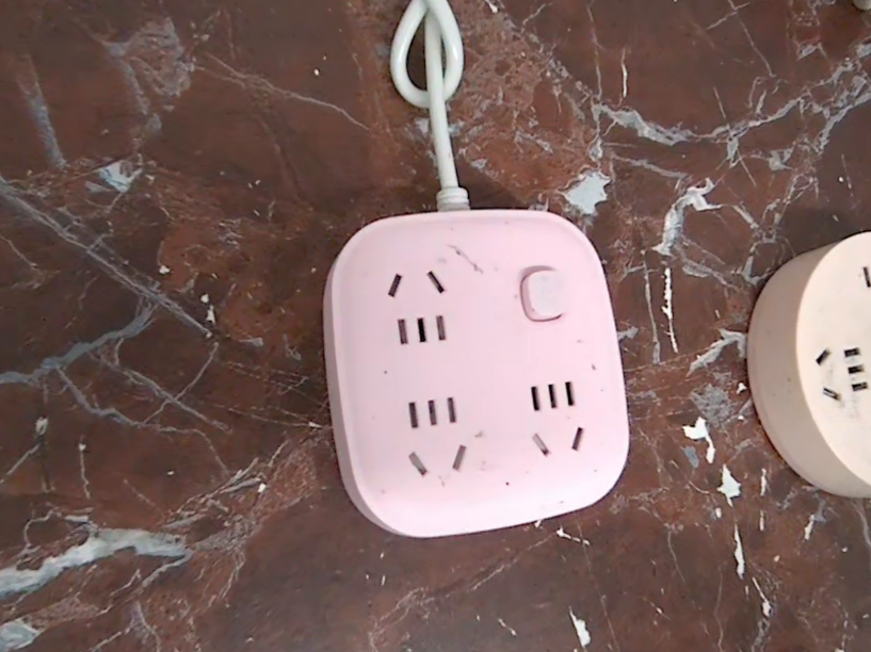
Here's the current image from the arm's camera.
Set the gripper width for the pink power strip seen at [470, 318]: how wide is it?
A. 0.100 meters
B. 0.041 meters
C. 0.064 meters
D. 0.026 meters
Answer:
A.
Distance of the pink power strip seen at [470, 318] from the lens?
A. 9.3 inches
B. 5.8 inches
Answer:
A.
